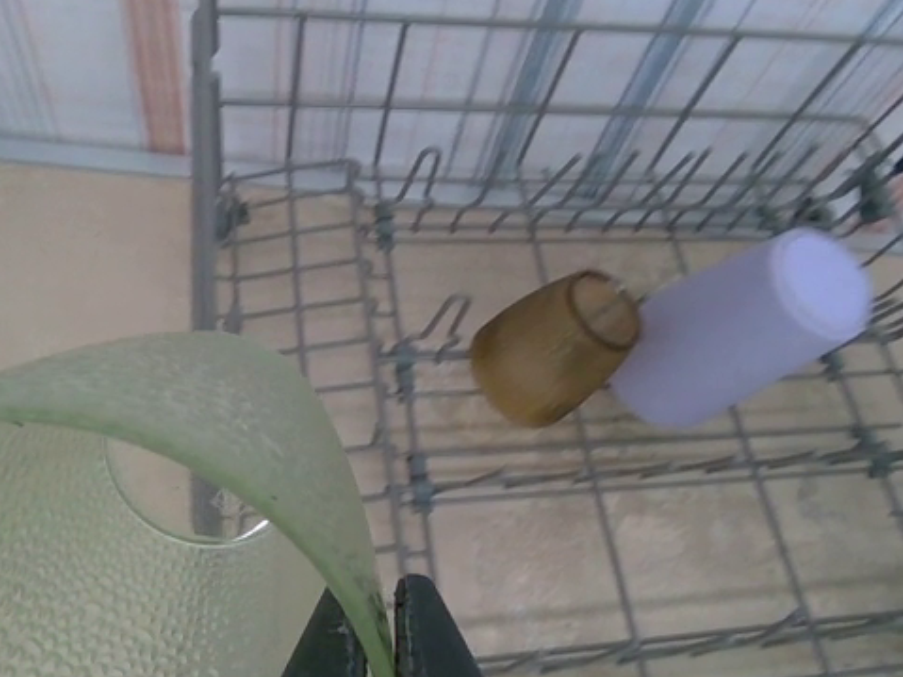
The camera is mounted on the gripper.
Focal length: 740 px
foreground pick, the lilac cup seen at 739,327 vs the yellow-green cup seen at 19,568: the yellow-green cup
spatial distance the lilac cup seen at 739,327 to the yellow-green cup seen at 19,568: 352 millimeters
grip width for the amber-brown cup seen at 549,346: 65 millimeters
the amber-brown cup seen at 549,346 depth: 390 millimeters
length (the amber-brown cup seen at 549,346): 97 millimeters
